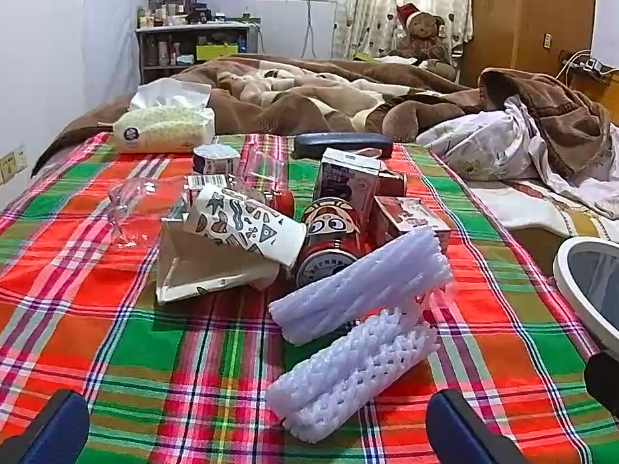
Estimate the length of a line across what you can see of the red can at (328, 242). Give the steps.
Actual span ≈ 3.9 cm
Edges: (304, 242), (361, 242)
Span in the image = 361 - 304 = 57 px
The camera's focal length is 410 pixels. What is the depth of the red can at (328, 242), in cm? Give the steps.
Distance from the camera = focal length · actual span / span in the image = 410 · 3.9 / 57 = 28.1 cm
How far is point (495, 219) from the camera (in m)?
0.414
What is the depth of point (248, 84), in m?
0.971
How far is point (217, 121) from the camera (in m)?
0.691
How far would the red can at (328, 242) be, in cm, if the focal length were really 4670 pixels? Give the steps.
Distance from the camera = focal length · actual span / span in the image = 4670 · 3.9 / 57 = 319.5 cm
